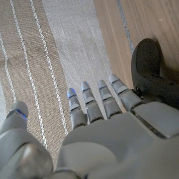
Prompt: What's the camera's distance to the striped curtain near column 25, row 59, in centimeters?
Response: Roughly 53.6 cm from the viewpoint.

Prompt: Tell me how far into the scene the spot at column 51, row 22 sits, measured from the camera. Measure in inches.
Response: 22.0 in or so.

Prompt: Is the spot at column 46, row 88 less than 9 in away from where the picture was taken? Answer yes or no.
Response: No

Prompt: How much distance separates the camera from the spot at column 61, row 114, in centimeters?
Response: Around 50.4 cm.

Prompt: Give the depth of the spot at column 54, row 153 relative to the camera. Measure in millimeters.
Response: Roughly 484 mm.

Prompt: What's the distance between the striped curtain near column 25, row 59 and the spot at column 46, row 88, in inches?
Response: Around 6.9 in, point to point.

